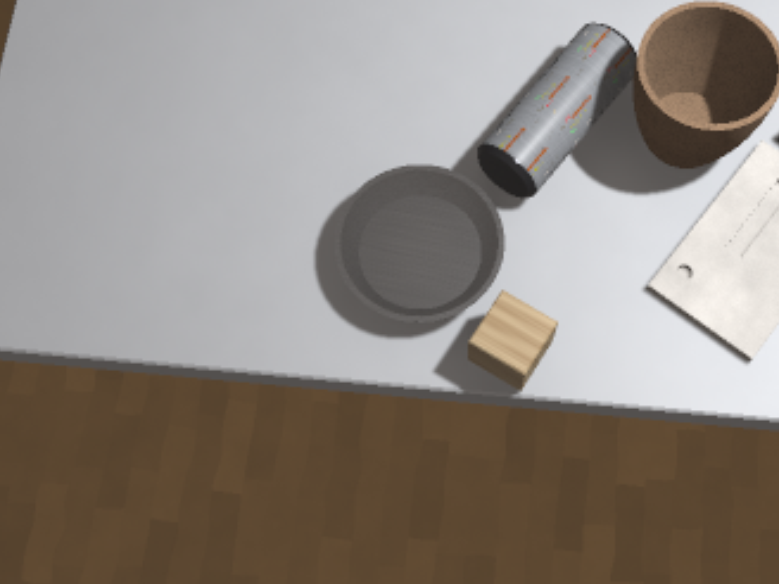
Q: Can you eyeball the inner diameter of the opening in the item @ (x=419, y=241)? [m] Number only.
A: 0.111
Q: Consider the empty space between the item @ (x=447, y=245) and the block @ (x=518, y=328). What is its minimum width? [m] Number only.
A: 0.011
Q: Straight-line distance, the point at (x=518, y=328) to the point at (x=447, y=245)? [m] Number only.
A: 0.097
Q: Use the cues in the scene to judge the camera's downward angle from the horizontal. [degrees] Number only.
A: 70
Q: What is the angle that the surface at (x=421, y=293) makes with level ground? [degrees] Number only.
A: 0
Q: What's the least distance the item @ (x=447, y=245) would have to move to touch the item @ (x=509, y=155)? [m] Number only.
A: 0.016
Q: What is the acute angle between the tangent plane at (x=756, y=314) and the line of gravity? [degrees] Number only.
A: 90
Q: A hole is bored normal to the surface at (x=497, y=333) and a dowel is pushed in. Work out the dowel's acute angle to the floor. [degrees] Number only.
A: 90
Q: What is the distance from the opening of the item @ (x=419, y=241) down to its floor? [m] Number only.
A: 0.018
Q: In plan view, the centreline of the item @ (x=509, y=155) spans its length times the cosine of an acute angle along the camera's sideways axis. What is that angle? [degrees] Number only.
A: 51
